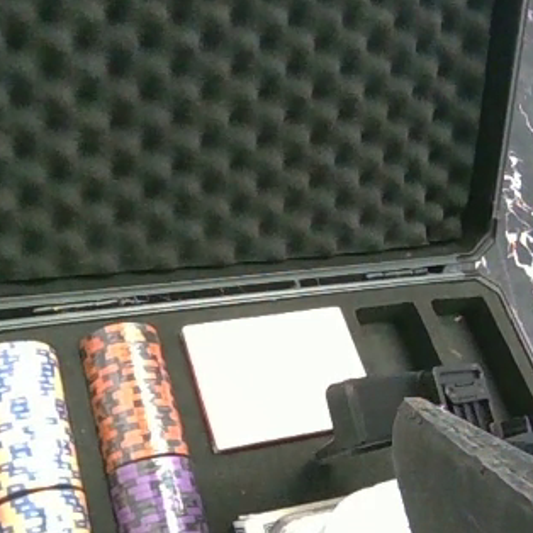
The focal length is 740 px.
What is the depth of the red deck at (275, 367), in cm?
38.2
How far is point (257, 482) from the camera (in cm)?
34.2
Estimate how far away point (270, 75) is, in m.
0.386
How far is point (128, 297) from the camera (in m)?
0.372
